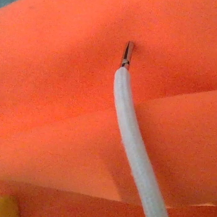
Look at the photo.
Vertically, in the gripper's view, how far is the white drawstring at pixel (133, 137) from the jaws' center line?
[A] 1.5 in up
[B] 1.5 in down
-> [A]
